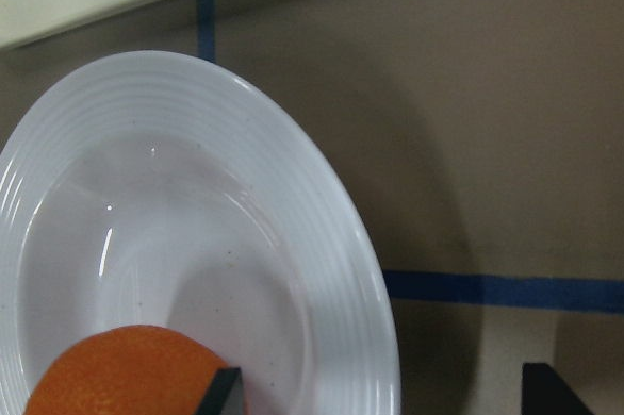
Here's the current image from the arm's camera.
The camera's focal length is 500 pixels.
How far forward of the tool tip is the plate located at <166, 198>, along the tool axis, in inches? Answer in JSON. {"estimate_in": 2.1}
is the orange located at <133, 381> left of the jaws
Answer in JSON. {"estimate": true}
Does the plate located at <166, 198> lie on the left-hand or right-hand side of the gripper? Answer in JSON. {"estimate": "left"}
